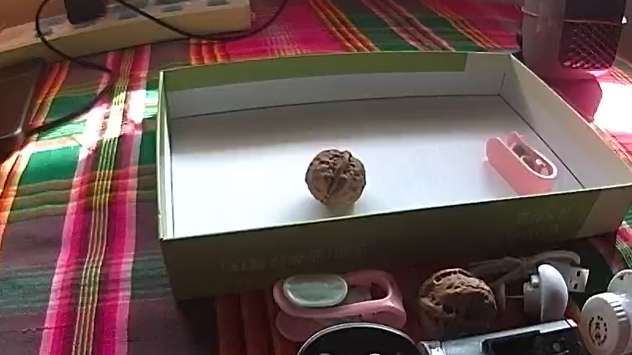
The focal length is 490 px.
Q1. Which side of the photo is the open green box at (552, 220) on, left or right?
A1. right

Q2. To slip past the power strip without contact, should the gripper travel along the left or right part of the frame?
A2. right

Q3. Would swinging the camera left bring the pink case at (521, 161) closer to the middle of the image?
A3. no

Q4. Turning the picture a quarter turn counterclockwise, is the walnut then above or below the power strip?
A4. above

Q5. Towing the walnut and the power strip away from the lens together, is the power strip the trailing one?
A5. no

